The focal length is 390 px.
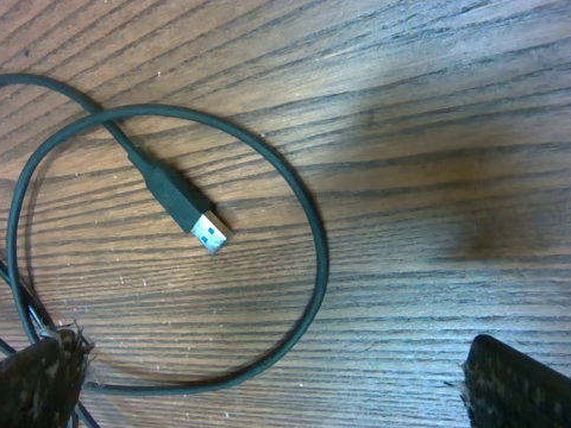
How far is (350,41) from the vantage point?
0.386 ft

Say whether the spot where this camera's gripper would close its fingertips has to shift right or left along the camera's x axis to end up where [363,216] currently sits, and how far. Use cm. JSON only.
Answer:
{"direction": "right", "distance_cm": 2.7}

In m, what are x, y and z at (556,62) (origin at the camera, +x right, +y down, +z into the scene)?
(0.072, -0.040, 0.102)

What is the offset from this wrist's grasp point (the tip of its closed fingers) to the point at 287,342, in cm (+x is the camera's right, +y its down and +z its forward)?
(0.2, 1.6, 5.5)

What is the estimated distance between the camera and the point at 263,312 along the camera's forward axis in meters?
0.152

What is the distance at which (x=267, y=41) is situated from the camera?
0.126 metres

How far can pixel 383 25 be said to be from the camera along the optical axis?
0.372 ft

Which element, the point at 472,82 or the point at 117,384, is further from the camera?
the point at 117,384

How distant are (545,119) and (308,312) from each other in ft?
0.315

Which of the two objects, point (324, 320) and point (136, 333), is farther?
point (136, 333)

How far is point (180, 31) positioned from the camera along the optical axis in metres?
0.135

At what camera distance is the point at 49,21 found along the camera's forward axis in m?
0.153

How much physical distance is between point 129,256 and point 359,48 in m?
0.125

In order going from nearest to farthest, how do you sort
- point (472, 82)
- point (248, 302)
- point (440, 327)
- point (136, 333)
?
point (472, 82) < point (440, 327) < point (248, 302) < point (136, 333)

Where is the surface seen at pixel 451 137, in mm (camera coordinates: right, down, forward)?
(49, -23, 115)

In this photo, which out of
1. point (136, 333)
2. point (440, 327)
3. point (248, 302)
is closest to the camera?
point (440, 327)

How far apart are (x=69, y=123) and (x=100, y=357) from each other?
114 millimetres

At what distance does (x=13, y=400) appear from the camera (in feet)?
0.232

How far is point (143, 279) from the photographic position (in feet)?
0.554

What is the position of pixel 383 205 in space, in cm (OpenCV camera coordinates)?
(3.2, -0.3, 12.6)

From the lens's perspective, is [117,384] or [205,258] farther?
[117,384]

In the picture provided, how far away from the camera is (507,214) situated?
4.52 inches

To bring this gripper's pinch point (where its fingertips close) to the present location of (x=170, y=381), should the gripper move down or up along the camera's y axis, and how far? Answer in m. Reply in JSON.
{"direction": "down", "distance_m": 0.043}

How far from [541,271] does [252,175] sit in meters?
0.097

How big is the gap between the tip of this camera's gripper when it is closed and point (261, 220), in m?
0.058

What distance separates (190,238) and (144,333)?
5.7 cm

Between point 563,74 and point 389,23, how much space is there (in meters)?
0.048
